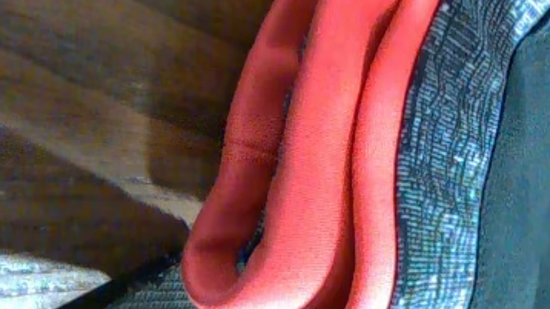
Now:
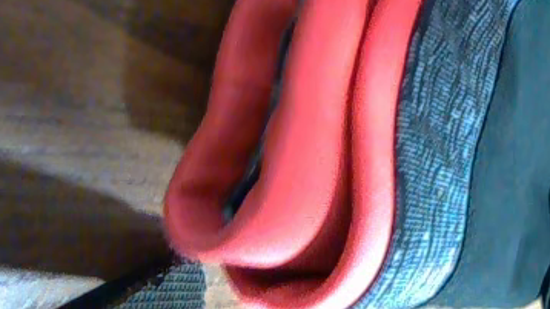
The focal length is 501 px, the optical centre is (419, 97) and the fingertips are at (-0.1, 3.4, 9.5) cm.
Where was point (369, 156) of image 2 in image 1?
[370, 207]
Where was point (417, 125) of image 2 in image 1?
[417, 173]
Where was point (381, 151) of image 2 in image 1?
[382, 201]
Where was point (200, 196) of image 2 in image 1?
[213, 250]
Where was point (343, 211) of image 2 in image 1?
[346, 263]
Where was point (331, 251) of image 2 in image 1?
[337, 300]
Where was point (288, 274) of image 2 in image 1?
out of view
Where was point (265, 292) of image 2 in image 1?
out of view
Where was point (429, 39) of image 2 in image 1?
[425, 90]
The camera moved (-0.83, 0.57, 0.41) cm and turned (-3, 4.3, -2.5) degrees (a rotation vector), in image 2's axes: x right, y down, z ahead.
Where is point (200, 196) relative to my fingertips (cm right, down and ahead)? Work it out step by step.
Match in image 1: (213, 250)
Lens distortion: small
Without the rotation = (213, 250) rotated by (3, -4.3, 2.5) degrees = (165, 216)
Disparity in x = 165 - 200 = -35 px
Pixels from centre = 165 - 419 = -254 px
Depth = (focal length * move right - pixels from centre * move ahead) / disparity = (501 * (-0.83) - (-254) * 0.41) / (-35) = (-415.83 - (-104.14)) / (-35) = -311.69 / (-35) = 8.9 cm
Right of the camera = (x - centre x) * depth / focal length = (200 - 419) * 8.9 / 501 = -3.9 cm
Down from the camera = (y - centre y) * depth / focal length = (196 - 97) * 8.9 / 501 = 1.8 cm
From the fingertips = (right, down, depth) - fingertips = (-3.9, 1.8, 8.9) - (-0.1, 3.4, 9.5) = (-3.8, -1.6, -0.6) cm
Would the fingertips close on that exact spot? maybe
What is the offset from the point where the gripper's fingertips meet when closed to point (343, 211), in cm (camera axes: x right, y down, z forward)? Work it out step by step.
Match in image 1: (346, 263)
Lens distortion: small
Without the rotation = (346, 263) rotated by (3, -4.3, 2.5) degrees = (302, 232)
Disparity in x = 302 - 343 = -41 px
Pixels from centre = 302 - 419 = -117 px
Depth = (focal length * move right - pixels from centre * move ahead) / disparity = (501 * (-0.83) - (-117) * 0.41) / (-41) = (-415.83 - (-47.97)) / (-41) = -367.86 / (-41) = 9.0 cm
Right of the camera = (x - centre x) * depth / focal length = (343 - 419) * 9.0 / 501 = -1.4 cm
Down from the camera = (y - centre y) * depth / focal length = (211 - 97) * 9.0 / 501 = 2.0 cm
From the fingertips = (right, down, depth) - fingertips = (-1.4, 2.0, 9.0) - (-0.1, 3.4, 9.5) = (-1.3, -1.4, -0.5) cm
Would the fingertips close on that exact spot? maybe
